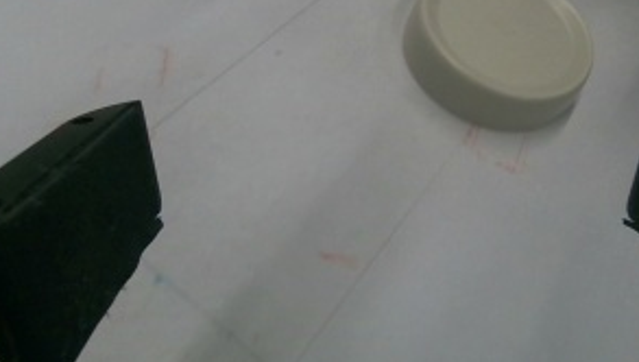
The spot at [528, 195] sits 0.181 m from the camera.
Measured from the camera, the spot at [422, 297] is 0.158 m away.
The distance between the lens and the spot at [193, 160] is 0.172 m.
The distance between the lens and the spot at [195, 31] is 0.199 m.
Of the spot at [424, 77] and the spot at [121, 297], the one sitting further away is the spot at [424, 77].
From the viewpoint of this photo, the spot at [44, 197] is 0.064 m away.
